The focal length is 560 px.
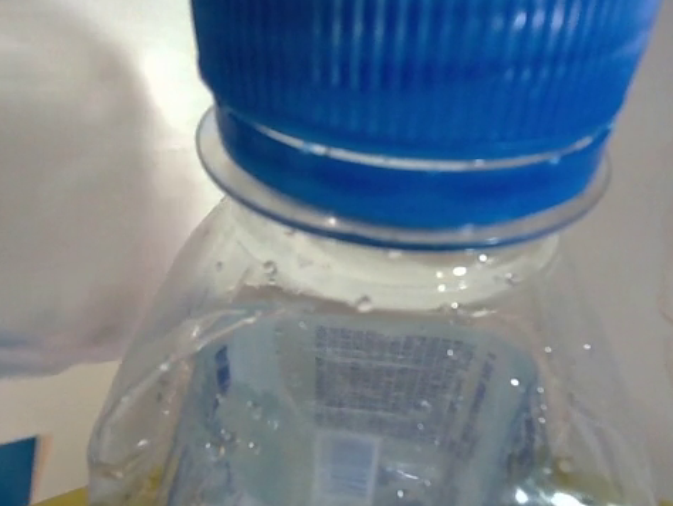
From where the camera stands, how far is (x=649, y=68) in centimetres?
26.1

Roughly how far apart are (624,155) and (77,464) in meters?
0.832

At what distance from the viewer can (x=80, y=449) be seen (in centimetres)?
79.5

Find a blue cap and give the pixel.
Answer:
(422, 57)

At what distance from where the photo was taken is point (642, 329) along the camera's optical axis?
267 mm

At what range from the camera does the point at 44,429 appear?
28.80 inches

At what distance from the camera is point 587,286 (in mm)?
287

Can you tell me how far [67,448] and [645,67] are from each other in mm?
822

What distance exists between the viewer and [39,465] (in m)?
0.766

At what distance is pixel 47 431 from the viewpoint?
73.3cm

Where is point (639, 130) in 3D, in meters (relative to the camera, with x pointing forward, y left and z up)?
(0.265, -0.145, 0.059)

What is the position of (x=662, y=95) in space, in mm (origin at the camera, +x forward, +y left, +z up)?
(257, -151, 72)

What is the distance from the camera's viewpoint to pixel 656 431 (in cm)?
26.3

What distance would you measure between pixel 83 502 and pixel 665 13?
296 mm
